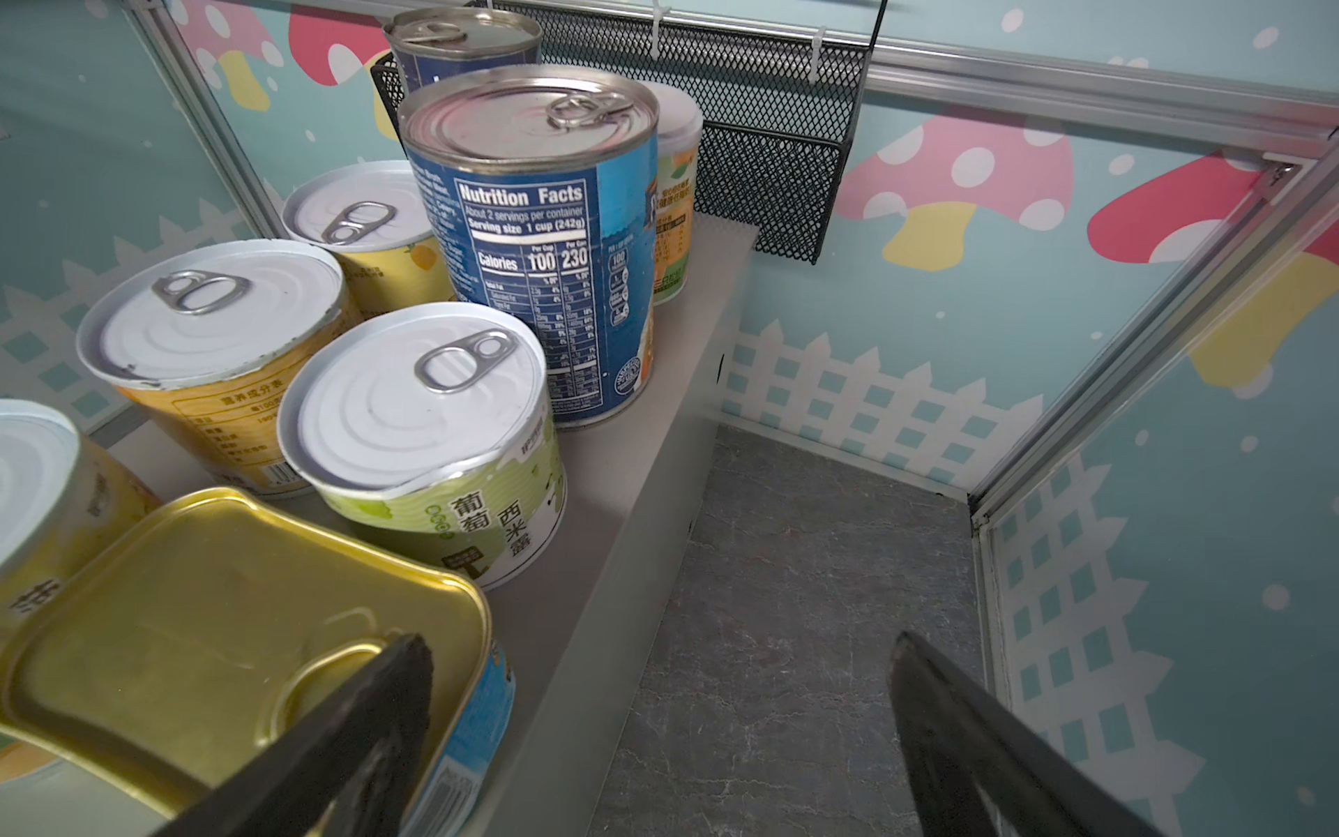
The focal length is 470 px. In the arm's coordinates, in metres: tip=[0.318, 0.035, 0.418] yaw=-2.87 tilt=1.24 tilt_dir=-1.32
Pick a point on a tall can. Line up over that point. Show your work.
Tall can: at (527, 144)
Where the gripper would land: (619, 833)
Gap right in the picture ≈ -0.041 m
Gap up in the picture ≈ 0.120 m
Picture right, in the arm's axes = (cos(yaw), sin(yaw)) = (cos(-2.87), sin(-2.87)) = (-0.963, -0.268)
Picture up, in the arm's axes = (-sin(yaw), cos(yaw)) = (0.268, -0.963)
Move = gap right · picture right + gap up · picture up = -0.041 · (-0.963, -0.268) + 0.120 · (0.268, -0.963) = (0.072, -0.105) m
New position = tip + move = (0.318, 0.035) + (0.072, -0.105) = (0.390, -0.070) m
Length of the move = √(0.072² + (-0.105)²) = 0.127 m
Already lined up (within 0.02 m)? 0.127 ≥ 0.02, so no
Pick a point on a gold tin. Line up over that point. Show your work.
Gold tin: at (230, 612)
Where the gripper would land: (619, 833)
Gap right in the picture ≈ -0.097 m
Gap up in the picture ≈ 0.013 m
Picture right, in the arm's axes = (cos(yaw), sin(yaw)) = (cos(-2.87), sin(-2.87)) = (-0.963, -0.268)
Picture up, in the arm's axes = (-sin(yaw), cos(yaw)) = (0.268, -0.963)
Move = gap right · picture right + gap up · picture up = -0.097 · (-0.963, -0.268) + 0.013 · (0.268, -0.963) = (0.097, 0.013) m
New position = tip + move = (0.318, 0.035) + (0.097, 0.013) = (0.415, 0.048) m
Length of the move = √(0.097² + 0.013²) = 0.098 m
Already lined up (within 0.02 m)? 0.098 ≥ 0.02, so no
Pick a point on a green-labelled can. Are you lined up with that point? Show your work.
Green-labelled can: at (415, 416)
Where the gripper would land: (619, 833)
Gap right in the picture ≈ -0.069 m
Gap up in the picture ≈ 0.063 m
Picture right, in the arm's axes = (cos(yaw), sin(yaw)) = (cos(-2.87), sin(-2.87)) = (-0.963, -0.268)
Picture up, in the arm's axes = (-sin(yaw), cos(yaw)) = (0.268, -0.963)
Move = gap right · picture right + gap up · picture up = -0.069 · (-0.963, -0.268) + 0.063 · (0.268, -0.963) = (0.083, -0.042) m
New position = tip + move = (0.318, 0.035) + (0.083, -0.042) = (0.401, -0.007) m
Length of the move = √(0.083² + (-0.042)²) = 0.093 m
Lined up (within 0.02 m)? 0.093 ≥ 0.02, so no
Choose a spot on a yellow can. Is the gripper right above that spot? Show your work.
Yellow can: at (356, 213)
Where the gripper would land: (619, 833)
Gap right in the picture ≈ -0.131 m
Gap up in the picture ≈ 0.170 m
Picture right, in the arm's axes = (cos(yaw), sin(yaw)) = (cos(-2.87), sin(-2.87)) = (-0.963, -0.268)
Picture up, in the arm's axes = (-sin(yaw), cos(yaw)) = (0.268, -0.963)
Move = gap right · picture right + gap up · picture up = -0.131 · (-0.963, -0.268) + 0.170 · (0.268, -0.963) = (0.172, -0.129) m
New position = tip + move = (0.318, 0.035) + (0.172, -0.129) = (0.490, -0.094) m
Length of the move = √(0.172² + (-0.129)²) = 0.215 m
Lined up (within 0.02 m)? 0.215 ≥ 0.02, so no
